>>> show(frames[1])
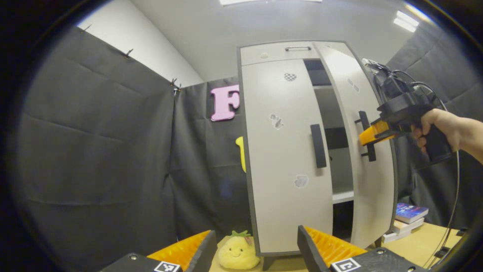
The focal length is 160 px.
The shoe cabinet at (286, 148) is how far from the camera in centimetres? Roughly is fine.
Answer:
About 50 cm from the camera.
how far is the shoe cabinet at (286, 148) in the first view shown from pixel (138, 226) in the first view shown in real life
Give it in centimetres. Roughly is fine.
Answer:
The distance is about 97 cm.
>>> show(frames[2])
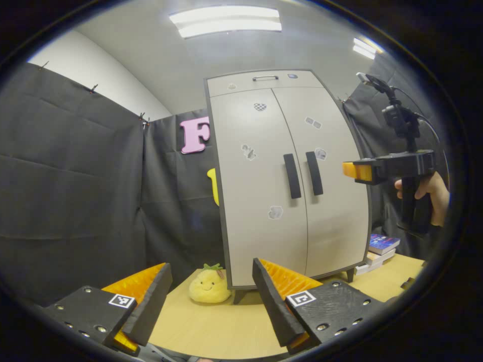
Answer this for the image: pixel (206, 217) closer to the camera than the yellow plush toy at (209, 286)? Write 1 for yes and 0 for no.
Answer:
0
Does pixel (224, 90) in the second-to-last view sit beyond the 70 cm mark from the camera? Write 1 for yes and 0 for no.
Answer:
1
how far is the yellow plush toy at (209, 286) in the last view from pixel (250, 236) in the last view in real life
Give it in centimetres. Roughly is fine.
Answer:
I'd say 38 cm.
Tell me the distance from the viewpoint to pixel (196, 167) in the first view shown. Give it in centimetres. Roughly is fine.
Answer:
113 cm.
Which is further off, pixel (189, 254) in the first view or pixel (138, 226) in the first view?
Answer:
Pixel (138, 226) in the first view is the more distant one.
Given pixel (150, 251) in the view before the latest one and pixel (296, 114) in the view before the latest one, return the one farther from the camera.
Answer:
Pixel (150, 251) in the view before the latest one sits farther back.
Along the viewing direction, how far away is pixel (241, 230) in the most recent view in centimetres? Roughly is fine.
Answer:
It's 49 cm away.
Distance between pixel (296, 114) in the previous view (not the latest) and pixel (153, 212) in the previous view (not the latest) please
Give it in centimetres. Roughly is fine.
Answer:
Looks like 106 cm.
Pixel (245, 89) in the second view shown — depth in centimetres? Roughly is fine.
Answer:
I'd estimate 59 cm.
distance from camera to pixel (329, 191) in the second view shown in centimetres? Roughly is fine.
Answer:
The camera is 48 cm from pixel (329, 191) in the second view shown.
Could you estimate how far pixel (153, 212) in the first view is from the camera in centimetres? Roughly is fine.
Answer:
Approximately 84 cm.
